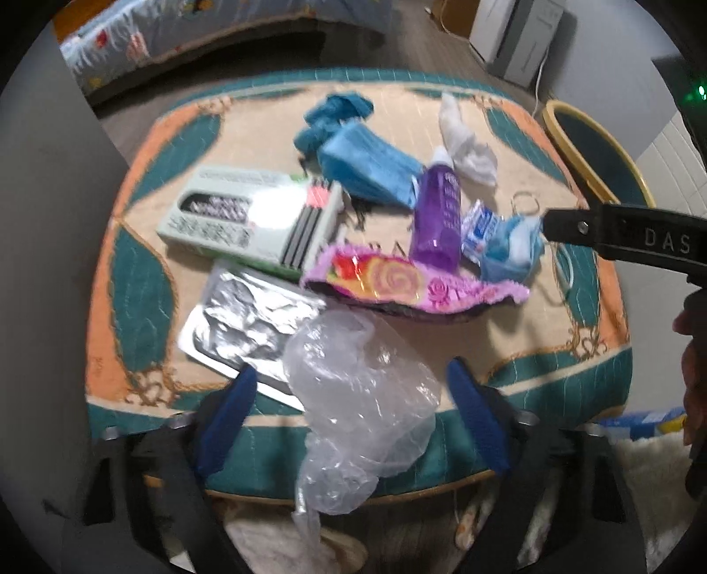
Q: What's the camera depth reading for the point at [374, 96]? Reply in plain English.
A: Relative to the camera, the point at [374, 96] sits at a depth of 24.2 centimeters.
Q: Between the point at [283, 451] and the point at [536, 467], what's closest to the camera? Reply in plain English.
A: Of the two, the point at [283, 451] and the point at [536, 467], the one nearest the camera is the point at [536, 467].
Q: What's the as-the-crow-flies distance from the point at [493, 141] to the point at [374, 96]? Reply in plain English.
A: The direct distance between the point at [493, 141] and the point at [374, 96] works out to 13.8 centimeters.
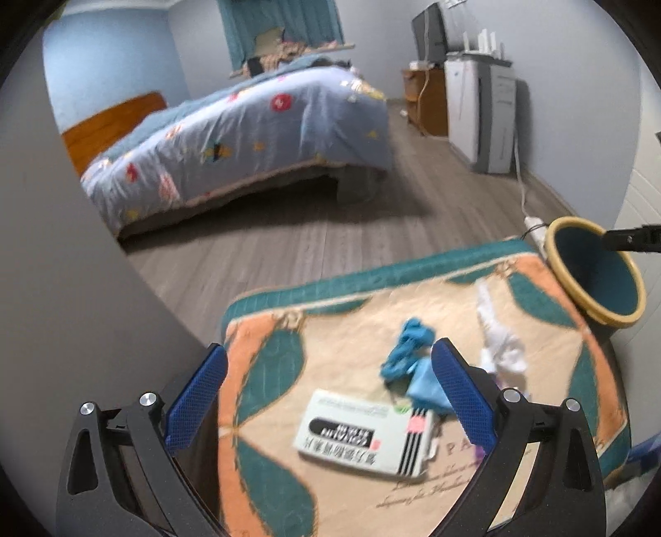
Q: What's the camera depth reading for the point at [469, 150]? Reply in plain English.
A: Relative to the camera, the point at [469, 150] sits at a depth of 101.4 centimeters.
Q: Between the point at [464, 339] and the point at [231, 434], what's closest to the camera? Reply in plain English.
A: Of the two, the point at [464, 339] and the point at [231, 434], the one nearest the camera is the point at [231, 434].
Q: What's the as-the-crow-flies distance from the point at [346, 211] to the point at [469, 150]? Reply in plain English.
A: The direct distance between the point at [346, 211] and the point at [469, 150] works out to 73.2 centimeters.
